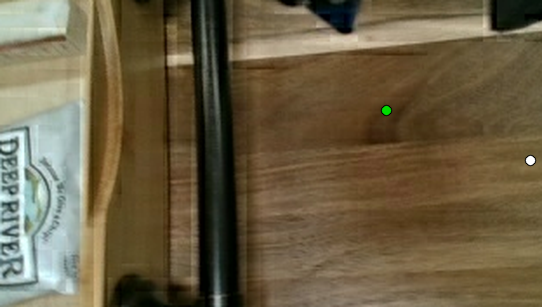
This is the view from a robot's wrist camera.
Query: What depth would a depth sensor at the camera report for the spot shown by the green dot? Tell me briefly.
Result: Estimated at 36.4 cm.
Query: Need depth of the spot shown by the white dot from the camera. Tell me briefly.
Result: 33.6 cm or so.
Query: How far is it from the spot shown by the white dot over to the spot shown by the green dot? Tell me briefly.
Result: 9.9 cm
